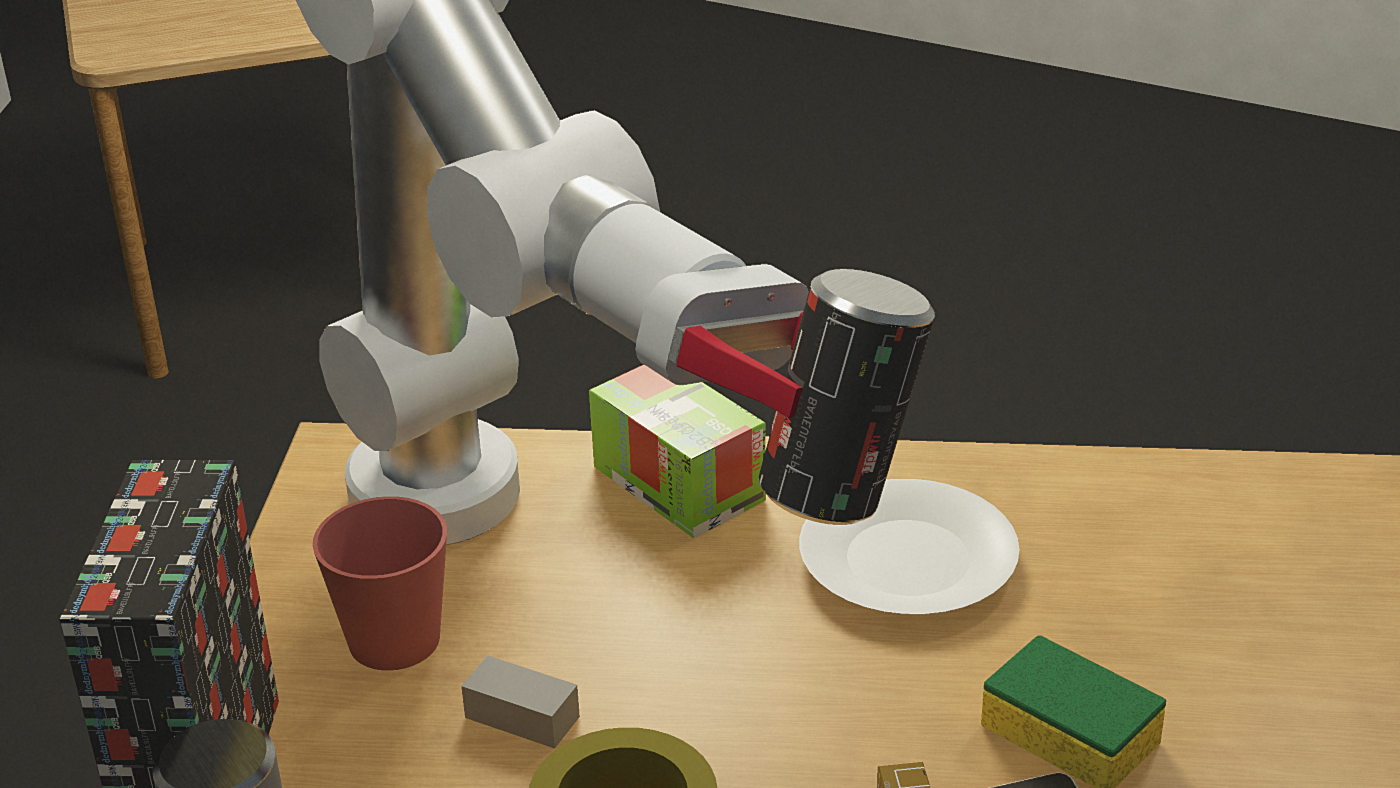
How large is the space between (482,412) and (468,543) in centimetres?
125.4

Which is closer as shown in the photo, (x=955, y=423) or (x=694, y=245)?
(x=694, y=245)

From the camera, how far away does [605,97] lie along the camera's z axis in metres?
3.501

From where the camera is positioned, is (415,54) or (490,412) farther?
(490,412)

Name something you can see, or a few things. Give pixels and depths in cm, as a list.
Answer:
- plate (915, 550): 144.4 cm
- box (168, 617): 110.6 cm

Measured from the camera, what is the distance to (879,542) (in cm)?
145.2

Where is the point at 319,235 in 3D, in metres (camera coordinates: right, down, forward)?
(-0.579, -0.241, 3.124)

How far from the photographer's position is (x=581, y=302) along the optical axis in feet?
3.875

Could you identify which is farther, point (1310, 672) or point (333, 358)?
point (333, 358)

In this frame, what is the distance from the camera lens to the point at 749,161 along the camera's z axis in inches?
129.62

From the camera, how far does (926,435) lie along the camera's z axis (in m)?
2.647

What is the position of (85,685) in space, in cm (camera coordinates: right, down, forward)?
(-34.0, 16.1, 113.4)

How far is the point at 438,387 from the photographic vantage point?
140.7 cm

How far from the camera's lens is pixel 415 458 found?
1.451 meters

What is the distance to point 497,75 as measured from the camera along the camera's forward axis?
1.215m

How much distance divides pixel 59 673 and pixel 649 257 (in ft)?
4.617

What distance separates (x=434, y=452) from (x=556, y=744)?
0.257 metres

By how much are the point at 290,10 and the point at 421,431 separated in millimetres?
1405
